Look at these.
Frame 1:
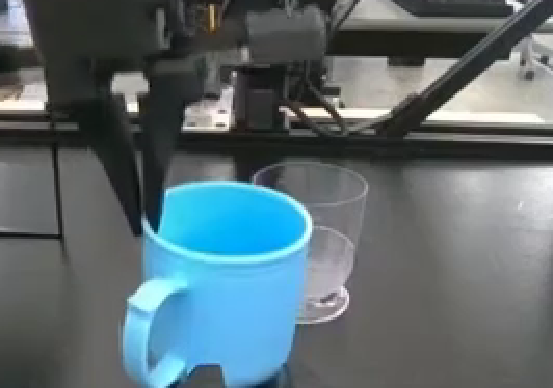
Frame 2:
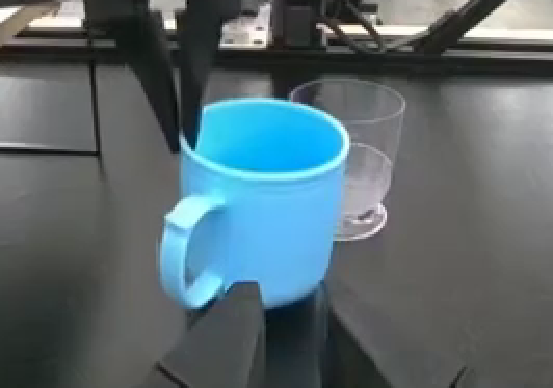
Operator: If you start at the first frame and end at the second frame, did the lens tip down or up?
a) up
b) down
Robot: b)
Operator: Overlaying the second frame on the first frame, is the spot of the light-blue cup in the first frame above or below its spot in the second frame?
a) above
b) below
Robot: b)
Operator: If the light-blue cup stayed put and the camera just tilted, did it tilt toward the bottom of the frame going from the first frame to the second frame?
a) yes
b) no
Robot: a)
